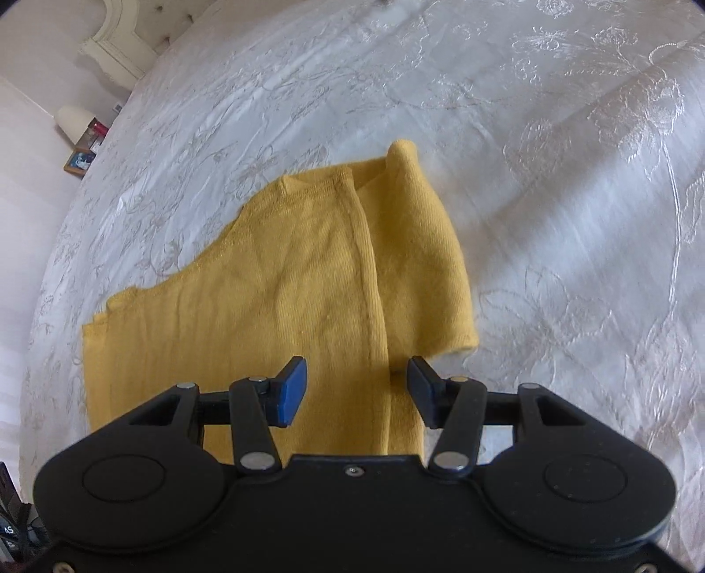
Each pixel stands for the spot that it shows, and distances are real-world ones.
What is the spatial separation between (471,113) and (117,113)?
6.772ft

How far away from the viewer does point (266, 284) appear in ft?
0.752

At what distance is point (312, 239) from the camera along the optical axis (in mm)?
225

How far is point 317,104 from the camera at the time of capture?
313 mm

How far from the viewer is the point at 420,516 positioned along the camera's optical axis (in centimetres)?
4.3

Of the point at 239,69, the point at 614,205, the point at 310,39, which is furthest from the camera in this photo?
the point at 239,69

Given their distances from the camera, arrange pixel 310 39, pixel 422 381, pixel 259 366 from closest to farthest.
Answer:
1. pixel 422 381
2. pixel 259 366
3. pixel 310 39

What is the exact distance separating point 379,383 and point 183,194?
0.361m

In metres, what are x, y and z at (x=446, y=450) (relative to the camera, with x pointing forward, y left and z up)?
(0.059, -0.019, -0.033)

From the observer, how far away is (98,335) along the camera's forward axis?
33.8 cm

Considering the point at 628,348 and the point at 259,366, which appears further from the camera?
the point at 259,366

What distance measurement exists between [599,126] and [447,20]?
0.869 ft

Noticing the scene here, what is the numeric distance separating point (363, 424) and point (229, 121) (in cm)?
43.5

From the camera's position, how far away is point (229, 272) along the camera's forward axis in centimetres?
25.8

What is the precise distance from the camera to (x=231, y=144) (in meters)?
0.363

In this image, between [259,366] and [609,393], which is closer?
[609,393]

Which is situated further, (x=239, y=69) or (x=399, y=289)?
(x=239, y=69)

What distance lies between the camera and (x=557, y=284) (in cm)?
14.5

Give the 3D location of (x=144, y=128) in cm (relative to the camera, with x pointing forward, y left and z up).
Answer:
(70.6, 59.8, 45.1)

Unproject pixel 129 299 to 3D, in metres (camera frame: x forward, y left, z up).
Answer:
(0.342, 0.284, -0.016)

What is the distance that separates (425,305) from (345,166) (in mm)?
135

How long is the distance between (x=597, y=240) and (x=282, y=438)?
0.682ft

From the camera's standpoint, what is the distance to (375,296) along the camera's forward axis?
7.35 inches
